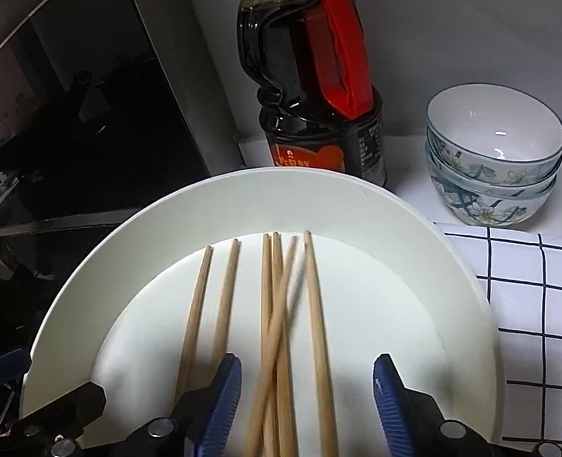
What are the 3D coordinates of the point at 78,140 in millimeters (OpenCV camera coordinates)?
(-240, -114, 343)

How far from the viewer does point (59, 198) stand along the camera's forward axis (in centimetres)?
44.4

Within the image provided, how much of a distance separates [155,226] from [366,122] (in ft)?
0.597

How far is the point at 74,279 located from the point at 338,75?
0.242 meters

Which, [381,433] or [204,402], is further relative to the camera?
[381,433]

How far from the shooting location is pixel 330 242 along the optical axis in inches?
9.96

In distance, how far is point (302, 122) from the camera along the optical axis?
0.241 metres

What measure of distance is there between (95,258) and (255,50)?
7.60 inches

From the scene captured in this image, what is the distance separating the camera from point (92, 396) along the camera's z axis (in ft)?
0.406

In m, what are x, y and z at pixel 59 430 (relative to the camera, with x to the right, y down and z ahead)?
(-0.094, 0.077, 0.098)

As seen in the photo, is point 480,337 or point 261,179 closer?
point 480,337

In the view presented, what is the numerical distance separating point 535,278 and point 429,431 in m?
0.206

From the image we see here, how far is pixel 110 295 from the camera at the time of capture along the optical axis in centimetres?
25.2

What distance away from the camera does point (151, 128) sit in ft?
1.011

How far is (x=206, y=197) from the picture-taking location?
26.2 centimetres

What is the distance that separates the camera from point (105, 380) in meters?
0.218

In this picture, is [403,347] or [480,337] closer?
[480,337]

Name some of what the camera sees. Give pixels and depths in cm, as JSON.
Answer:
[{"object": "round white plate", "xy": [463, 296], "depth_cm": 14.7}]
